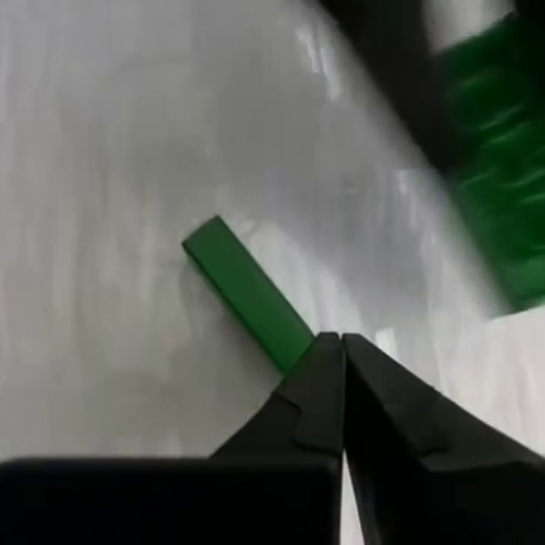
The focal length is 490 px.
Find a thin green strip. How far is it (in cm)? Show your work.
Location: (242, 291)
Edges: (231, 309), (270, 278)
Apparent size = sqrt((270 - 231)^2 + (309 - 278)^2) = 50 px
True size ≈ 1.6 cm
Distance = focal length * true size / apparent size = 490 * 1.6 / 50 = 15.7 cm
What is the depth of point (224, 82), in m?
0.183
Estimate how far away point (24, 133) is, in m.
0.172
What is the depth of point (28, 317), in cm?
16.2
